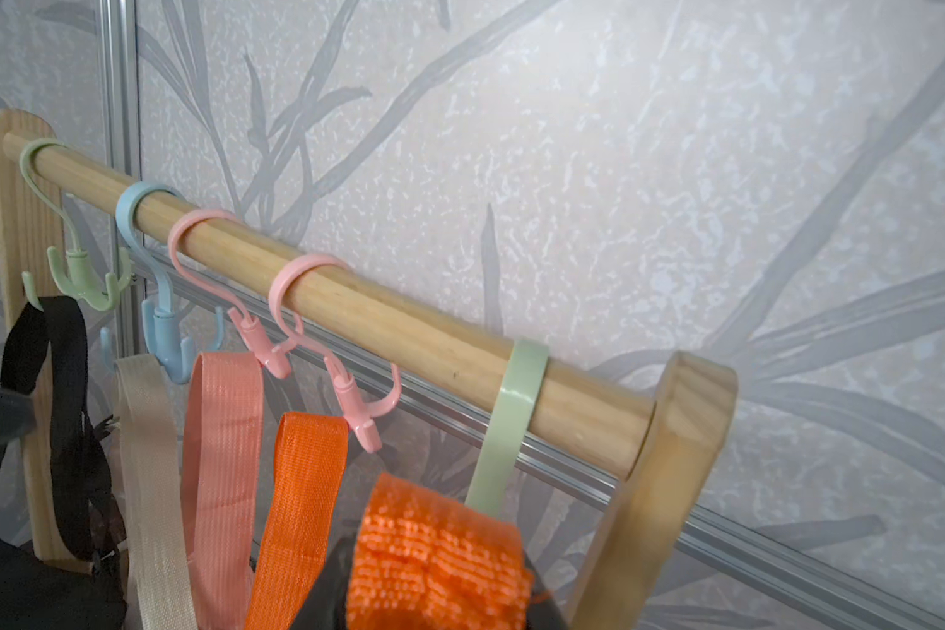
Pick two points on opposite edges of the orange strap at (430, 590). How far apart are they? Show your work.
Actual size ≈ 2.8 cm
Endpoints: (350, 576), (526, 608)
Size in the image = √((526 - 350)² + (608 - 576)²) = 179 px
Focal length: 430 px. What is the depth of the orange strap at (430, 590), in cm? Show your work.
Depth = focal length × actual size / size in the image = 430 × 2.8 / 179 = 6.7 cm
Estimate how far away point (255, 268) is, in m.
0.220
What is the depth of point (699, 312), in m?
0.366
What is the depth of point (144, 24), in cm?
58.0
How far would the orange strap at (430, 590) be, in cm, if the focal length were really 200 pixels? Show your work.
Depth = focal length × actual size / size in the image = 200 × 2.8 / 179 = 3.1 cm
